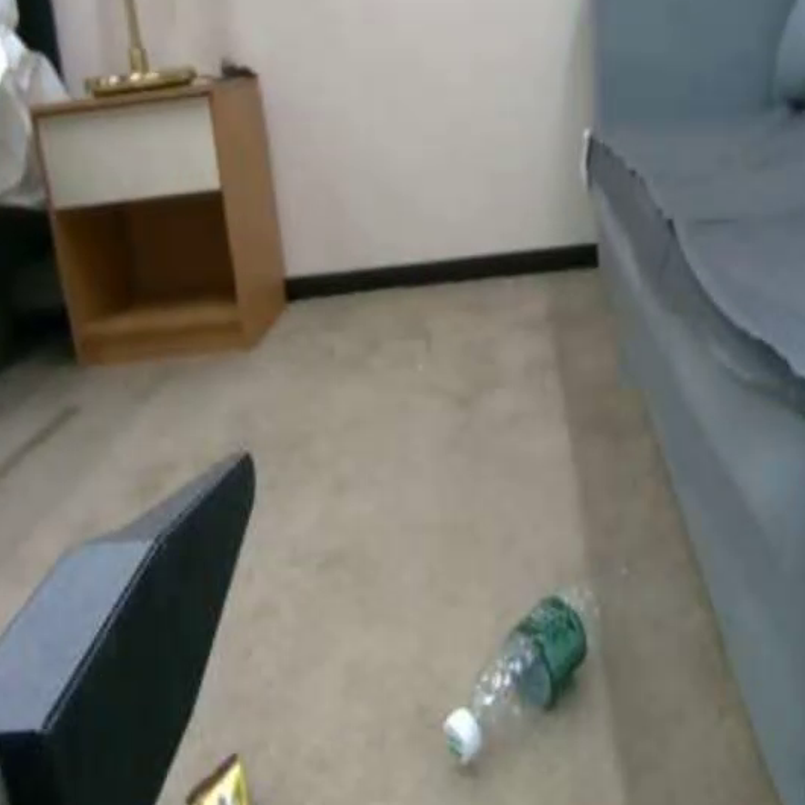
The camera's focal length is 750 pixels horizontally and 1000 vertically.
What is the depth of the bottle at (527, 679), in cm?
65.1
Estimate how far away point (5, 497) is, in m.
1.182
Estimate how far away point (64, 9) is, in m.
1.809
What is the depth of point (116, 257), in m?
1.828
